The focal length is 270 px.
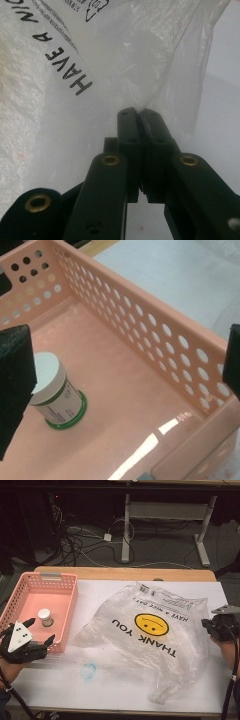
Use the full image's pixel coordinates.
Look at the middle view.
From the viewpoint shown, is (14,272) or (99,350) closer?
(99,350)

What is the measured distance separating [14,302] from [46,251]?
70 millimetres

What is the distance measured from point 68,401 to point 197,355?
10.8 cm

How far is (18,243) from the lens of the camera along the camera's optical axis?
149.6 centimetres

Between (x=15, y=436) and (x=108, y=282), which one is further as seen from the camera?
(x=15, y=436)

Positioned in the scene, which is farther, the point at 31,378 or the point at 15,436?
the point at 15,436

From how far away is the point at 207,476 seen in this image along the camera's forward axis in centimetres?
17.0

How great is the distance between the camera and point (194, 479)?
6.20 inches

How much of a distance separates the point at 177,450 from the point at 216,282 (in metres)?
0.233

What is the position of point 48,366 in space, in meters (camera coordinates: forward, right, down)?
(0.195, -0.052, 0.005)

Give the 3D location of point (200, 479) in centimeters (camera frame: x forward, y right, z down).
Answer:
(16.7, 5.0, 7.4)

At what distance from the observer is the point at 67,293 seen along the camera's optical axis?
342 millimetres

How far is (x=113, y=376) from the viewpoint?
24.4 centimetres

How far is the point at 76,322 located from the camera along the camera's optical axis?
12.30 inches

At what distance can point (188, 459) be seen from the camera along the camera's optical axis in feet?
0.330

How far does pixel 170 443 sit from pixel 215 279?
0.627 ft

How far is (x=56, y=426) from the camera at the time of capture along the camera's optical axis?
0.224 m
